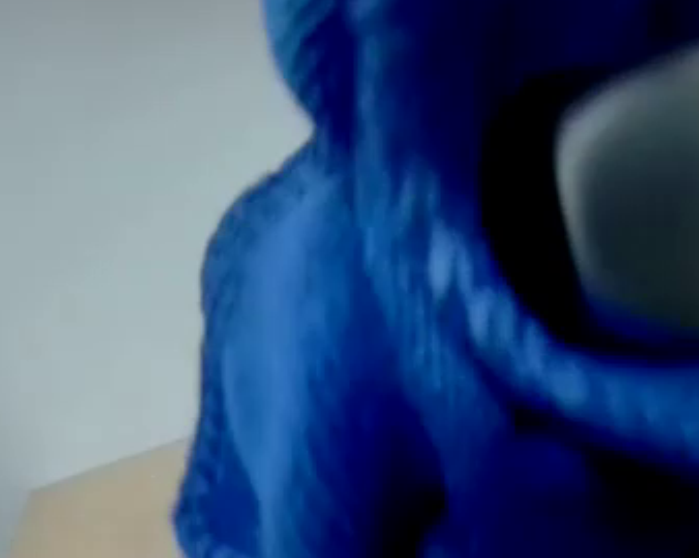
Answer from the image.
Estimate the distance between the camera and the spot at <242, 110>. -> About 0.962 m.
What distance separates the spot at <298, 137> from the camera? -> Around 1.073 m.
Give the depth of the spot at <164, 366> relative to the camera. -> It's roughly 0.801 m from the lens.
